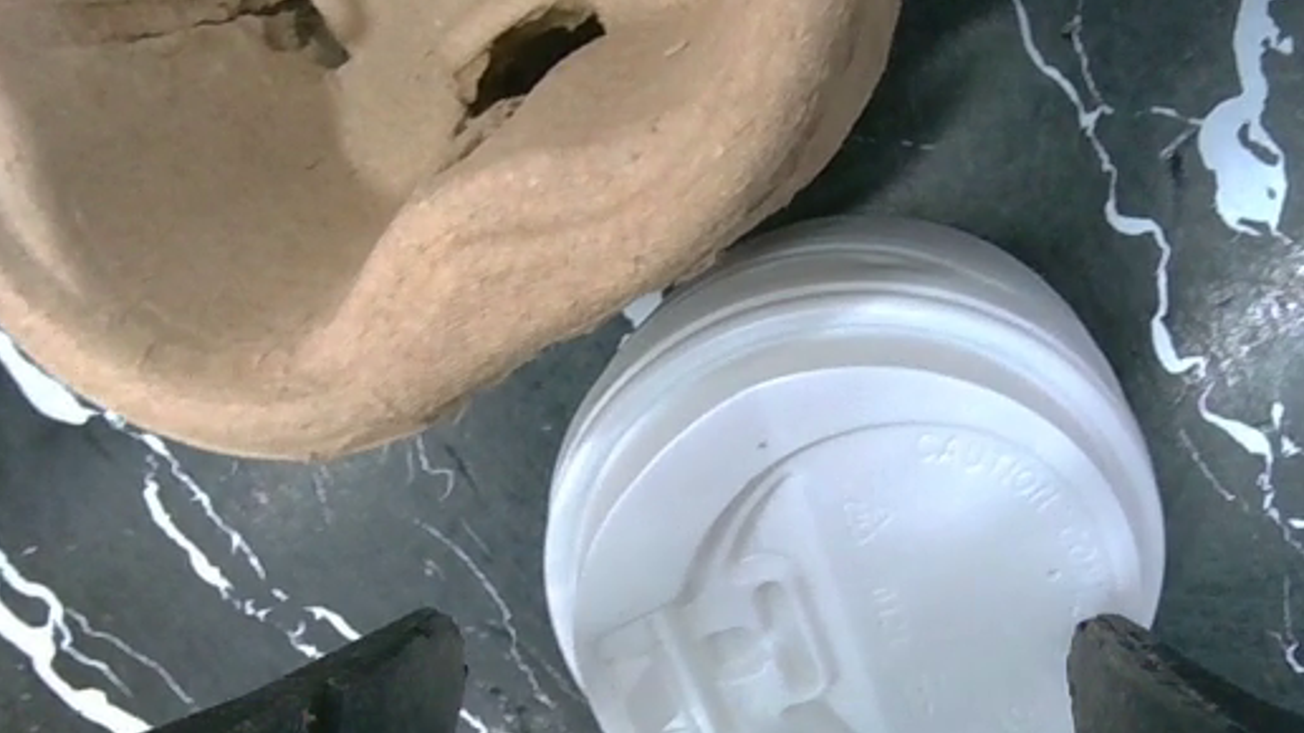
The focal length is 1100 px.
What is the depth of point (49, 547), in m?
0.229
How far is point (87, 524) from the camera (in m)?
0.225
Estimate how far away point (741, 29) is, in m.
0.093
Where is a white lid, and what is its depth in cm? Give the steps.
Position in the image: (855, 506)
Endpoints: (574, 675), (1121, 401)
Span in pixels = √((1121 − 574)² + (675 − 401)²) = 612 px
Real span ≈ 8.1 cm
Distance from the camera = focal length × real span / span in pixels = 1100 × 8.1 / 612 = 14.6 cm
